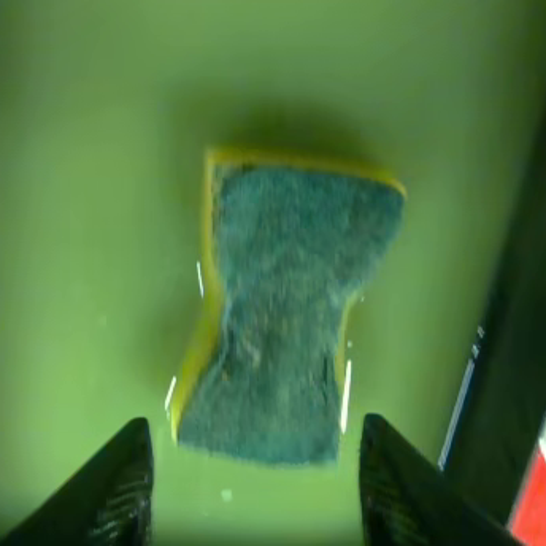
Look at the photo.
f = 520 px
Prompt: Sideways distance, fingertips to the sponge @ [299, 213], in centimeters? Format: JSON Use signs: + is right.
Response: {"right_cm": 1.1}

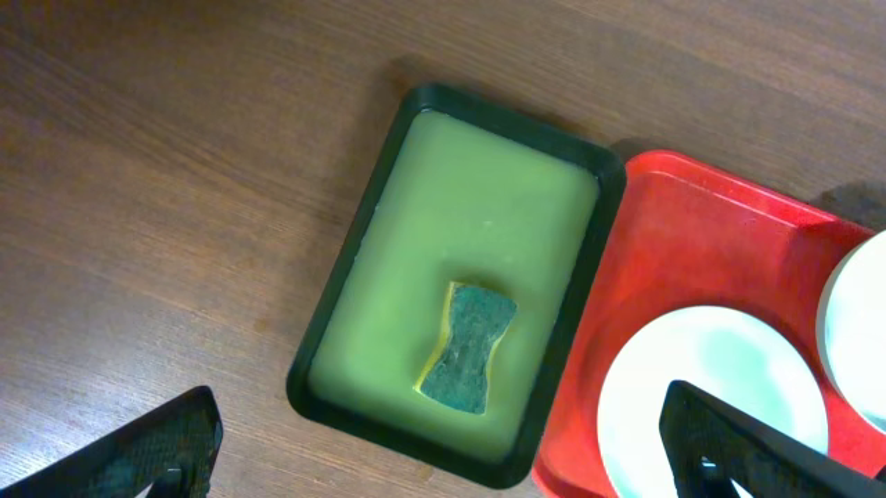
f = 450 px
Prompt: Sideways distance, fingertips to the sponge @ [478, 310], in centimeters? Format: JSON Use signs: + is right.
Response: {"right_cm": 2.7}

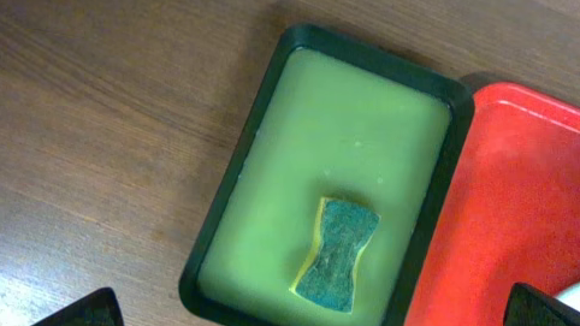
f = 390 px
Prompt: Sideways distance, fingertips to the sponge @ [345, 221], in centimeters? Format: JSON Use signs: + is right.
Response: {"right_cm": 2.7}

